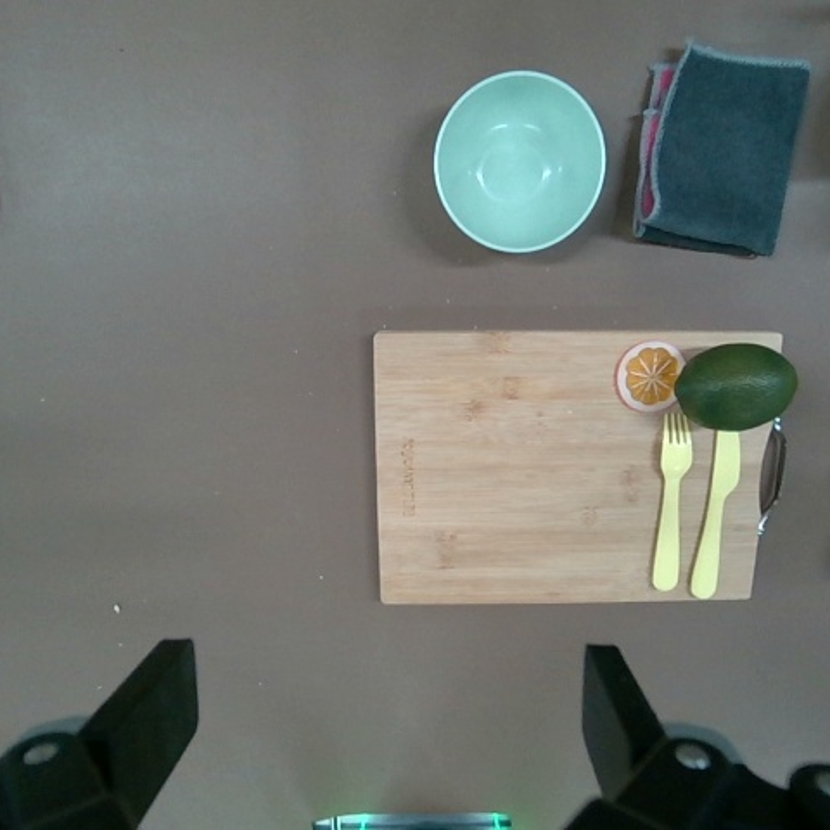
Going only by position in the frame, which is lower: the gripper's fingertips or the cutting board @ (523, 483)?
the gripper's fingertips
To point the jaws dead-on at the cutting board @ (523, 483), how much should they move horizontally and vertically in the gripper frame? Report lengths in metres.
0.084 m right; 0.041 m down
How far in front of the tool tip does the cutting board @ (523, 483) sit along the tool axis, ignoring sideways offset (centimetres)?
39.4 cm
